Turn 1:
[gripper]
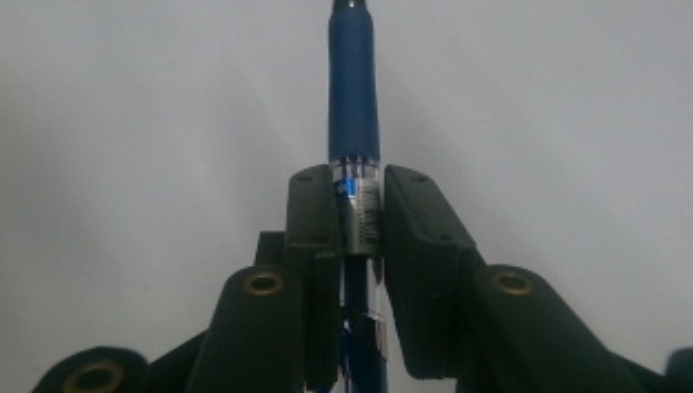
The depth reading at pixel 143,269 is 154 millimeters.
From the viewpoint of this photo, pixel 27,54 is 185 millimeters away.
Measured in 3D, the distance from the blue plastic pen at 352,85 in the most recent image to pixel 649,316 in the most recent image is 125 millimeters.
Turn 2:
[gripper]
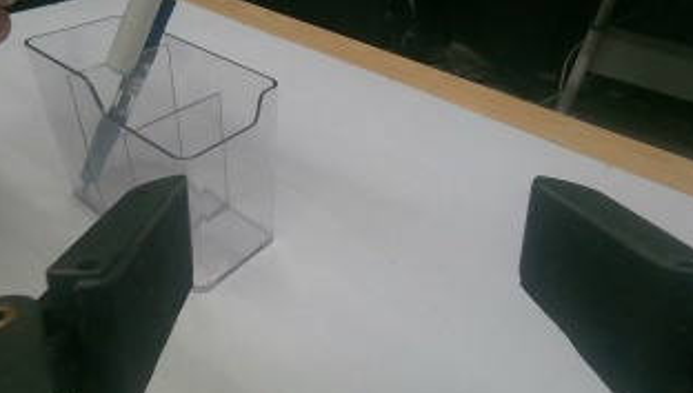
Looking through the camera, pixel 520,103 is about 500 millimeters away.
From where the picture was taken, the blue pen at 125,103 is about 253 millimeters away.
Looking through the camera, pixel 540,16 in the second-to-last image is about 205 millimeters away.
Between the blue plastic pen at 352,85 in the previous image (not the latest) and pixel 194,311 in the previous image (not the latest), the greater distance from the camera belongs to pixel 194,311 in the previous image (not the latest).
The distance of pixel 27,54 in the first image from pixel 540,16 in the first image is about 214 millimeters.
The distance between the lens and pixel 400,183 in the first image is 95 millimeters.
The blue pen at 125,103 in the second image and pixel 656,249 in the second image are 252 millimeters apart.
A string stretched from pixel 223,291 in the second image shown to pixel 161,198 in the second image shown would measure 181 millimeters.
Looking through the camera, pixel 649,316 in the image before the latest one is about 157 millimeters away.
